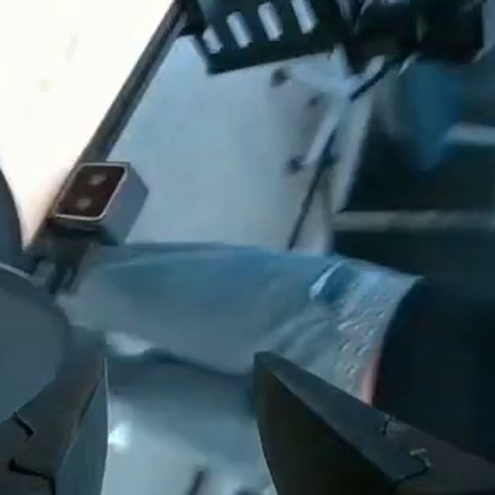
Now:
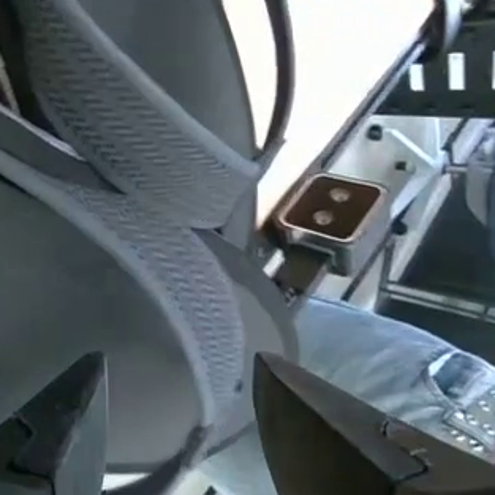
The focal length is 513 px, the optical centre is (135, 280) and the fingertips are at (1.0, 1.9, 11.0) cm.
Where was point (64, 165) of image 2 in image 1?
out of view
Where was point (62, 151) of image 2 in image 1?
out of view
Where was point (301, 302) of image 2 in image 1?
[80, 278]
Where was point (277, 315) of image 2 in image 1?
[35, 297]
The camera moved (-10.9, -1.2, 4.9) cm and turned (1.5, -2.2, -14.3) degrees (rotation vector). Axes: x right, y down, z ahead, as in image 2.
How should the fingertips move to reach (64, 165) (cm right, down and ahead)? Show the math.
Same point in image 1: out of view, so can't triangulate
Depth: about 14.0 cm
Right of the camera = (x - centre x) * depth / focal length = (64 - 135) * 14.0 / 513 = -1.9 cm
Down from the camera = (y - centre y) * depth / focal length = (165 - 280) * 14.0 / 513 = -3.1 cm
Offset = (right, down, depth) - fingertips = (-1.9, -3.1, 14.0) - (1.0, 1.9, 11.0) = (-2.9, -5.0, 3.0) cm
Between the fingers? no
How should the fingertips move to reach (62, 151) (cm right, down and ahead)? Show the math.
Same point in image 1: out of view, so can't triangulate
Depth: about 14.1 cm
Right of the camera = (x - centre x) * depth / focal length = (62 - 135) * 14.1 / 513 = -2.0 cm
Down from the camera = (y - centre y) * depth / focal length = (151 - 280) * 14.1 / 513 = -3.5 cm
Offset = (right, down, depth) - fingertips = (-2.0, -3.5, 14.1) - (1.0, 1.9, 11.0) = (-3.0, -5.4, 3.1) cm
Between the fingers? no
